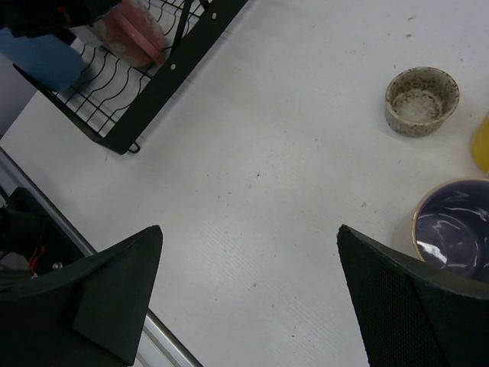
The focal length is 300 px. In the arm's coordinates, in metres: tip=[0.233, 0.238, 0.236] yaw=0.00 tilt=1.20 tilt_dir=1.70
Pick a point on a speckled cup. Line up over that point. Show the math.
Speckled cup: pixel (423, 95)
Spot straight below the gripper: (309, 257)
Error right in the image ≈ 0.147 m
Error up in the image ≈ 0.185 m
Image right, in the arm's axes = (cos(yaw), sin(yaw)) = (cos(0.00), sin(0.00)) = (1.000, 0.000)
Image up, in the arm's axes = (-sin(yaw), cos(yaw)) = (0.000, 1.000)
Move = error right × image right + error up × image up = 0.147 × (1.000, 0.000) + 0.185 × (0.000, 1.000) = (0.147, 0.185) m
Goal = tip + move = (0.233, 0.238) + (0.147, 0.185) = (0.380, 0.423) m
Length of the move = √(0.147² + 0.185²) = 0.236 m
Lined up before moving (within 0.02 m)? 0.236 ≥ 0.02, so no
